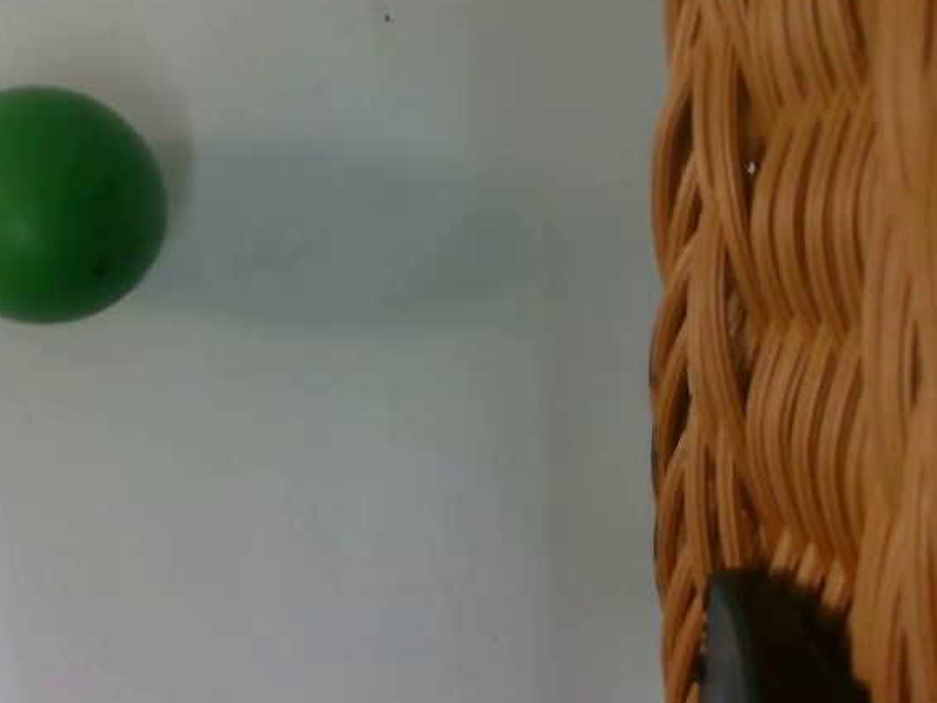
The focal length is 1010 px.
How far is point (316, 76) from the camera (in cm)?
24.1
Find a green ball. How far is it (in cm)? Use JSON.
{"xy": [38, 185], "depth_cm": 18.1}
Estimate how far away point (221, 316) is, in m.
0.235
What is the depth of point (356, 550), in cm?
25.5
